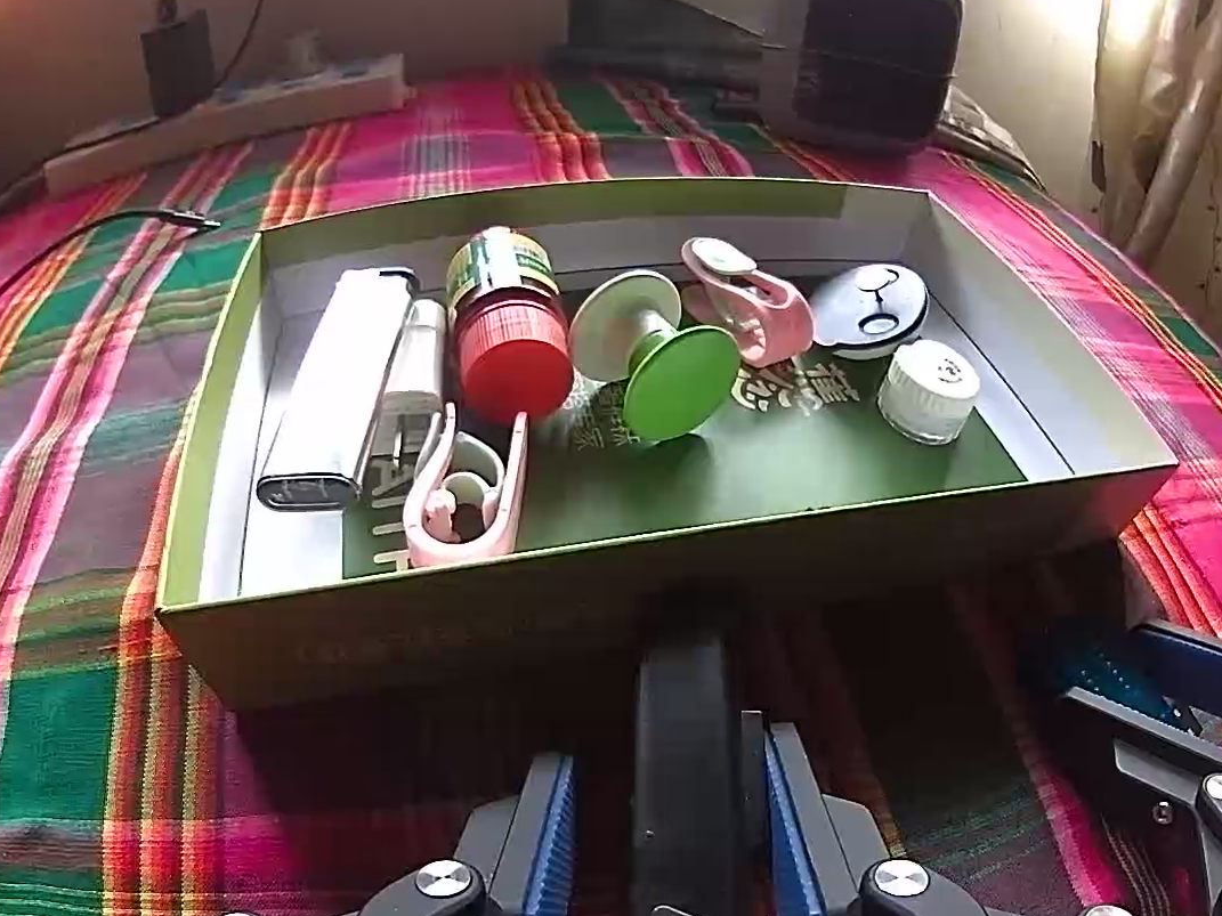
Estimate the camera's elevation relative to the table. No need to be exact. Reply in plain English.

The lens's height over the table is 0.13 m.

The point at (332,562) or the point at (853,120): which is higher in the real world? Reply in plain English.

Of the point at (332,562) and the point at (853,120), the point at (853,120) is higher.

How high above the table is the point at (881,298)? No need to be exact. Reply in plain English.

Relative to the table, the height of the point at (881,298) is 0.02 m.

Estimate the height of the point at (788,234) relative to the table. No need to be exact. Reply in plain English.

The point at (788,234) is 0.02 m above the table.

